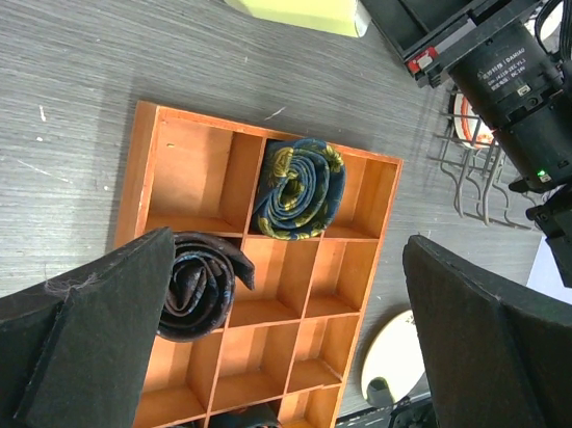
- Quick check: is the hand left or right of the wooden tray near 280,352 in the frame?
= right
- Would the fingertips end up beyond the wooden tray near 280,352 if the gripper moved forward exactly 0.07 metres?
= yes
